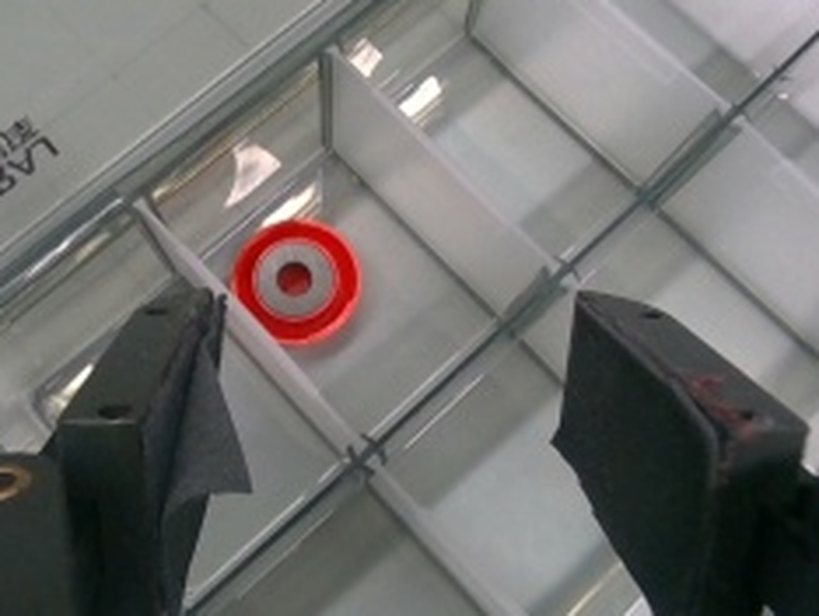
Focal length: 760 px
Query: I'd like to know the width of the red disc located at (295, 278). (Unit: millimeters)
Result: Something like 26 millimeters.
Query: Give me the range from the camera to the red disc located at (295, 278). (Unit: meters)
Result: About 0.174 meters from the camera.
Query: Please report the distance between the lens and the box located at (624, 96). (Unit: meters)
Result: Maybe 0.166 meters.
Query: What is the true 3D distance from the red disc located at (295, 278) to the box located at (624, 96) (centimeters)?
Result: It's about 8.3 centimeters.
